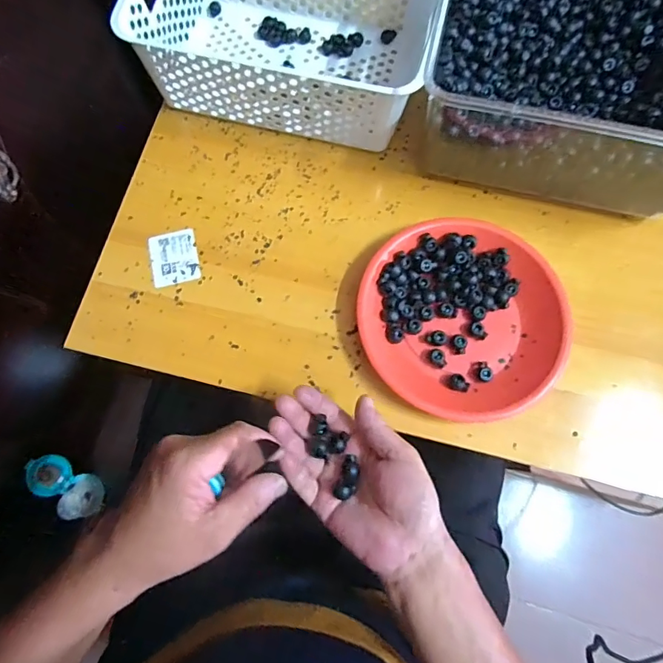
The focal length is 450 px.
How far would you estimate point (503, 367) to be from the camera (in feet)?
1.473

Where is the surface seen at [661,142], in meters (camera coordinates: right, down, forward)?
(0.270, -0.157, 0.380)

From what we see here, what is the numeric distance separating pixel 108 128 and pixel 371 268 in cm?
47.0

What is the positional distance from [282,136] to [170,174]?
0.451 feet

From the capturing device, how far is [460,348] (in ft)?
1.459

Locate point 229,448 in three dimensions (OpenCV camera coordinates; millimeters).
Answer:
(-72, 80, 315)

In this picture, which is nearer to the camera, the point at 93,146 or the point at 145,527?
the point at 145,527

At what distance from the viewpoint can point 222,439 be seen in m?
0.315

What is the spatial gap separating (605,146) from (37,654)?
60.9cm

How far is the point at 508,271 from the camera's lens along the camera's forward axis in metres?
0.460

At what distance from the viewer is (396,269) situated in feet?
1.455

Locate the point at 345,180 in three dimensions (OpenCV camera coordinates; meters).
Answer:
(0.014, -0.170, 0.494)

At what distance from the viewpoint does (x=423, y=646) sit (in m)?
0.331

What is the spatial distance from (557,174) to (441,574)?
14.40 inches

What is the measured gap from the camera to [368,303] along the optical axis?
44.2 centimetres

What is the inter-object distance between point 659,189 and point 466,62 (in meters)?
0.215

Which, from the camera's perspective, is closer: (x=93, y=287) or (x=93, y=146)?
(x=93, y=287)

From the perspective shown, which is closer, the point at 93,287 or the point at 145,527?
the point at 145,527

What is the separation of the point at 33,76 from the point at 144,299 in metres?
0.301

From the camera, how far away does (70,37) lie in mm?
498

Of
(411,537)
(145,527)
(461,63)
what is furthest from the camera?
(461,63)

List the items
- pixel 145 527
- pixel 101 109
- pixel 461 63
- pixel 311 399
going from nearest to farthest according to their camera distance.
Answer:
pixel 145 527 → pixel 311 399 → pixel 461 63 → pixel 101 109

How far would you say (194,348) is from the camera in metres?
0.445
